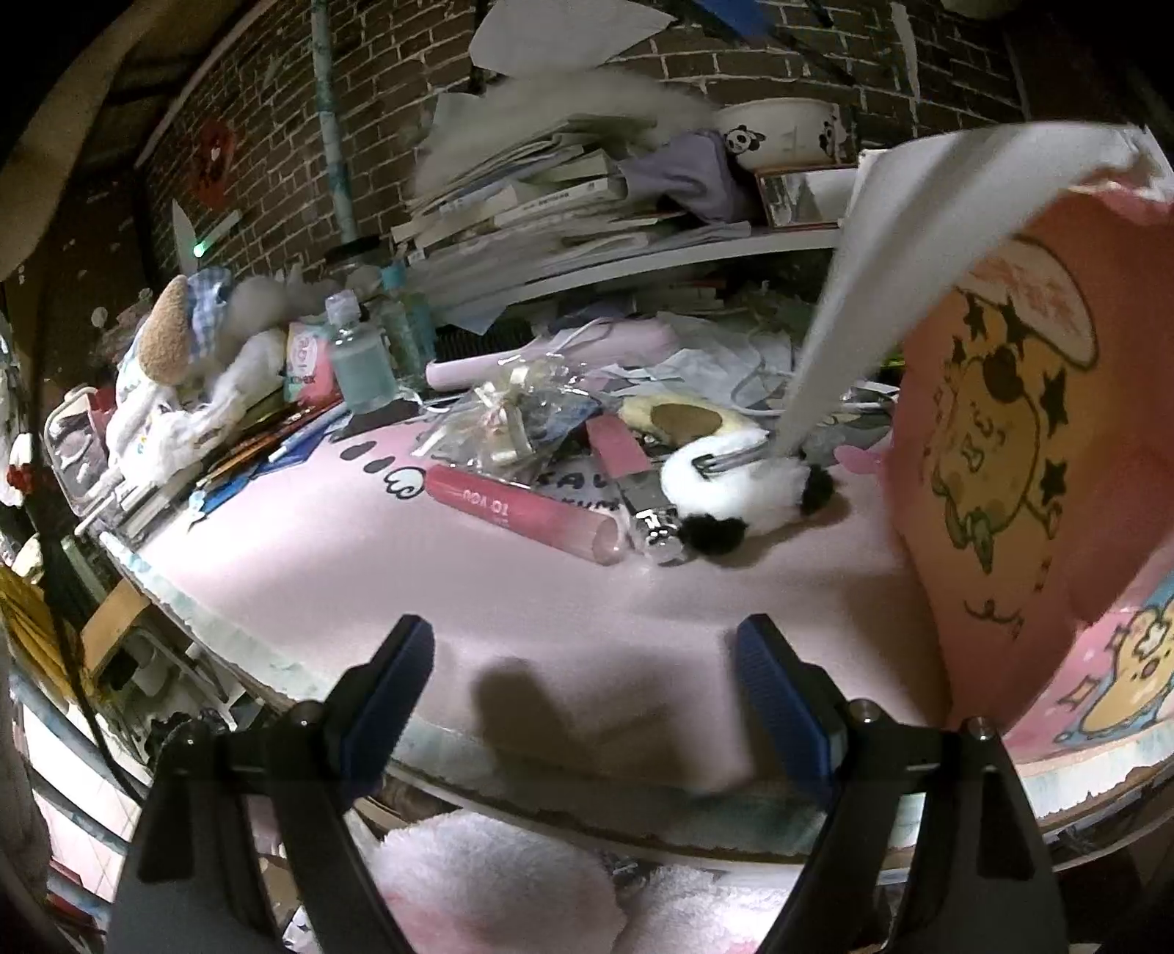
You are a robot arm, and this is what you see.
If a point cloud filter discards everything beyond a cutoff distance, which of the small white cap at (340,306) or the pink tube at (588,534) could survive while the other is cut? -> the pink tube
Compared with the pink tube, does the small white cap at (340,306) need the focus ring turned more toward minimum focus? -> no
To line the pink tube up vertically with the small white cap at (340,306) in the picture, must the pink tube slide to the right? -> no
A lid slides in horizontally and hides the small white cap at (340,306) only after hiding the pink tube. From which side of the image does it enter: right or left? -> right
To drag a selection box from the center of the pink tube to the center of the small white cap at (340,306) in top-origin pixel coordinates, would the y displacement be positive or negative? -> negative
